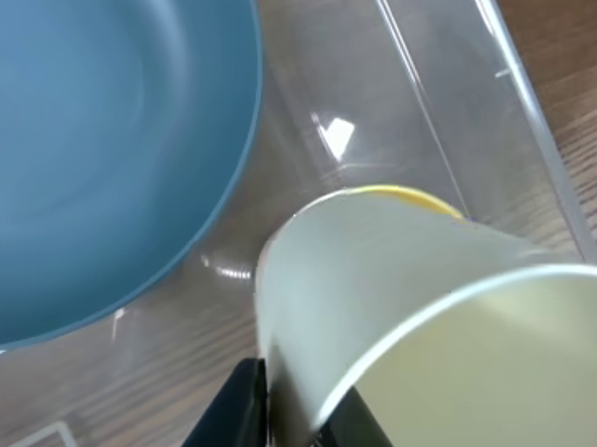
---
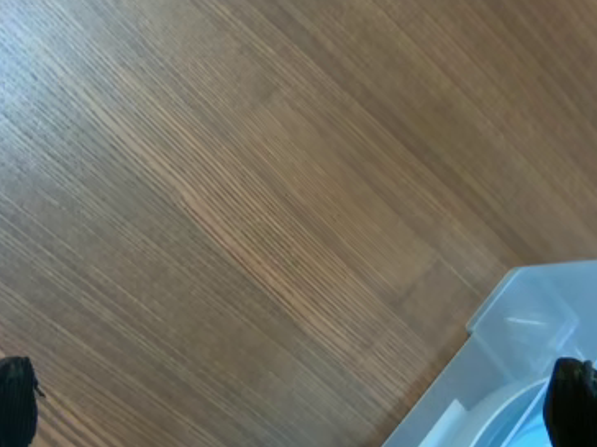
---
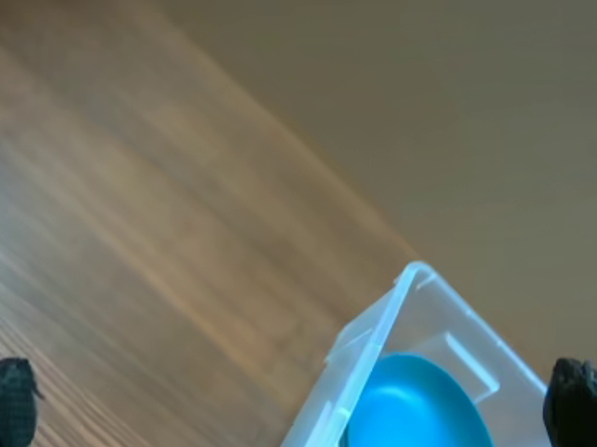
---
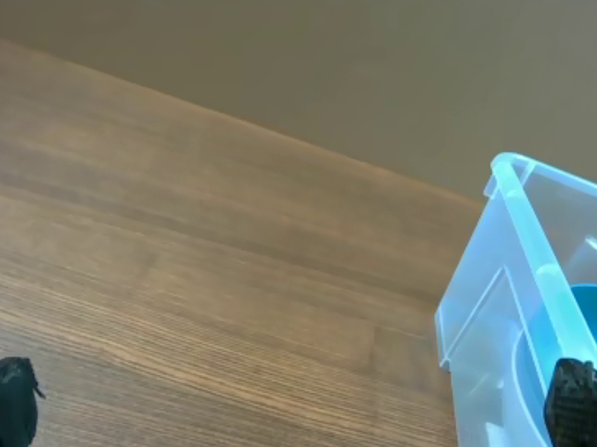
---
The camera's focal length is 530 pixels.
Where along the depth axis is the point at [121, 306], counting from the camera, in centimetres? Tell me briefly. 32.7 centimeters, roughly.
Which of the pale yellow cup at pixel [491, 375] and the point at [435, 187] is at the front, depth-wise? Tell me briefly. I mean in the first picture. Looks like the pale yellow cup at pixel [491, 375].
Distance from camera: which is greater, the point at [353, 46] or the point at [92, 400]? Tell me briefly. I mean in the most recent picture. Farther: the point at [353, 46]
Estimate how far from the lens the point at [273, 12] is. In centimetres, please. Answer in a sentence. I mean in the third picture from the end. The depth is 34.5 centimeters.
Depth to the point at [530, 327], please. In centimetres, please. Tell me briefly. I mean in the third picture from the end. Estimated at 34.6 centimeters.
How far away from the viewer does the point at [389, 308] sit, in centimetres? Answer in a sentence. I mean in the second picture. The camera is 36.4 centimeters from the point at [389, 308].
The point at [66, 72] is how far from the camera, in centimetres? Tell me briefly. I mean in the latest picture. About 56.2 centimeters from the camera.
